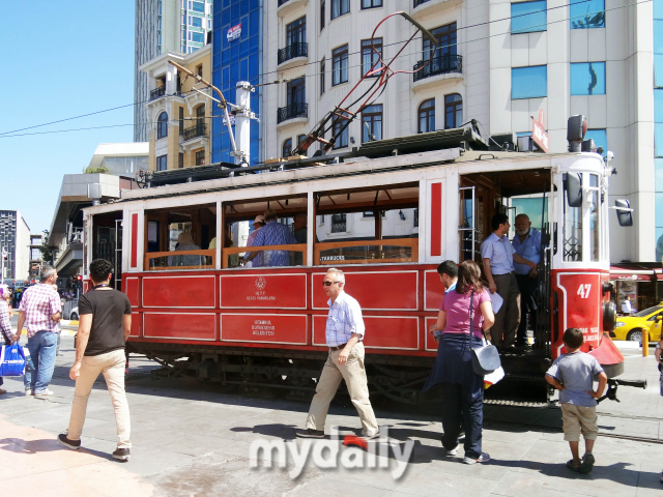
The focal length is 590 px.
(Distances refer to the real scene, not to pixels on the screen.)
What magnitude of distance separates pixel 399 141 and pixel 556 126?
53.1 ft

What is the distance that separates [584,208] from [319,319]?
11.4ft

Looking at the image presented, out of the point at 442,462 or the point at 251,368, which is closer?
the point at 442,462

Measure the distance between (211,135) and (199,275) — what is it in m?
28.3

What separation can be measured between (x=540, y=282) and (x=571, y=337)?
198cm

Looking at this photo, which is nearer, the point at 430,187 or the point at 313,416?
the point at 313,416

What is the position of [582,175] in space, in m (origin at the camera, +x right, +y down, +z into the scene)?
(2.74, -0.80, 6.45)

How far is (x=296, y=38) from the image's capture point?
28812mm

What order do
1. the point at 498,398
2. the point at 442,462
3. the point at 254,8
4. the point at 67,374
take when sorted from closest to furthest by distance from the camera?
the point at 442,462, the point at 498,398, the point at 67,374, the point at 254,8

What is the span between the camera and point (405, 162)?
7418mm

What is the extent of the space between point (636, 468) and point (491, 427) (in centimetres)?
177

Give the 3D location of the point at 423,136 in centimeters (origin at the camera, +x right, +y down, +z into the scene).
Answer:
(118, -145, 762)

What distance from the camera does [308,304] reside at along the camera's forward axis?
7.81 metres

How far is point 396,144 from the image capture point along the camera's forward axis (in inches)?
307

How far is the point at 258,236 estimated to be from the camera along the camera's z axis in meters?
8.44

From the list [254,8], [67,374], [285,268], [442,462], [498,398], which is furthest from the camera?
[254,8]

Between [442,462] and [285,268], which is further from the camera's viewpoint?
[285,268]

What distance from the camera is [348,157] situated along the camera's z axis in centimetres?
841

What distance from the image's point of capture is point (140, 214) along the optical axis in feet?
31.4

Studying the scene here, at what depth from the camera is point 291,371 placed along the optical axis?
8.13m

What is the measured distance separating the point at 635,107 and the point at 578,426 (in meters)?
19.7

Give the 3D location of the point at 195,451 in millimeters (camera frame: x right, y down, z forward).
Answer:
(-1311, 1958, 5688)

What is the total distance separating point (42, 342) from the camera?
8352 mm
